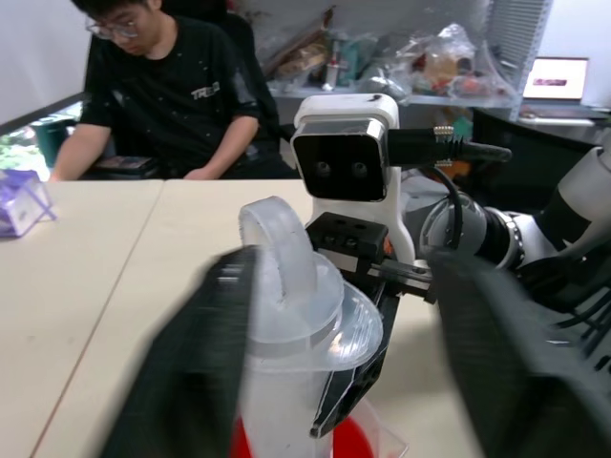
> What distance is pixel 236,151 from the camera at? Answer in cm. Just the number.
102.9
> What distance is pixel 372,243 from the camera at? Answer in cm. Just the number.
17.6
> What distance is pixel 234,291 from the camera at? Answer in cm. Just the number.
8.6
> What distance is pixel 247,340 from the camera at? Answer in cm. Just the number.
8.4
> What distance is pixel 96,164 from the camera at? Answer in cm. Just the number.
94.6
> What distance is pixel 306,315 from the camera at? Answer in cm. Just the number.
10.4
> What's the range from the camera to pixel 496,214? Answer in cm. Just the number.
30.3
